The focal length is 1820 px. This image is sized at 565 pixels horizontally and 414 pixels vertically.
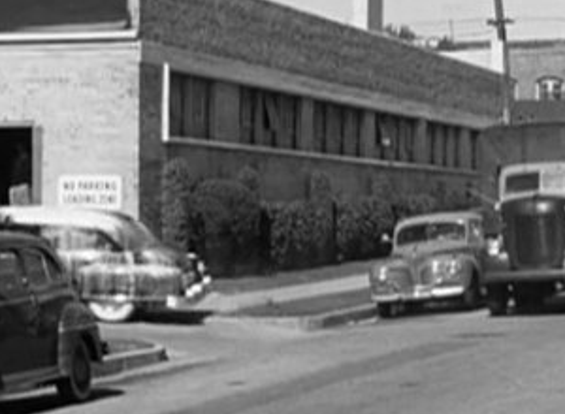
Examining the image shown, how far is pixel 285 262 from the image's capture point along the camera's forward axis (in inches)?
1551

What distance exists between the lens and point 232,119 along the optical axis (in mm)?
38199

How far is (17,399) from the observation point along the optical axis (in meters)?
19.0

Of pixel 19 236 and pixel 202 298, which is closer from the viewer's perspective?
pixel 19 236

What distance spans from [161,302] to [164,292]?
162 mm

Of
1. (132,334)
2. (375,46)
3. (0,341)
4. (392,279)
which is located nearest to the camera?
(0,341)

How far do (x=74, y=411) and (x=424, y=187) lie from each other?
35292 millimetres

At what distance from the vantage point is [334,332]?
28.0m

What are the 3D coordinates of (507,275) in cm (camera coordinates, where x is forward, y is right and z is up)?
(2936, 364, -111)

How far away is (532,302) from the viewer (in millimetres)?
30520

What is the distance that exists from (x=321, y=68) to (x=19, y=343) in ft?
89.8

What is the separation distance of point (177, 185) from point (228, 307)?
4.61m

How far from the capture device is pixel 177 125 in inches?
1378

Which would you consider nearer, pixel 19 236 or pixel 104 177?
pixel 19 236

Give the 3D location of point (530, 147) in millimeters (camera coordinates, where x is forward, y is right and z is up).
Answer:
(36323, 4956, 1187)

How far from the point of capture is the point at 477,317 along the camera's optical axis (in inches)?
1166

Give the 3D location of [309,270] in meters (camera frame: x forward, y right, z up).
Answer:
(40.80, 0.61, -1.42)

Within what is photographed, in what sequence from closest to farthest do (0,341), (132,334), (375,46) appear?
(0,341), (132,334), (375,46)

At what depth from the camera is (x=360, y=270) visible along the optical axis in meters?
41.8

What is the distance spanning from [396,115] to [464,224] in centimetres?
1842

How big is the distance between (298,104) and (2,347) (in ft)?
85.4

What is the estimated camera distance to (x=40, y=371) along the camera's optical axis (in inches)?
688

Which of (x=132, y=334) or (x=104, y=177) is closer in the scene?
(x=132, y=334)
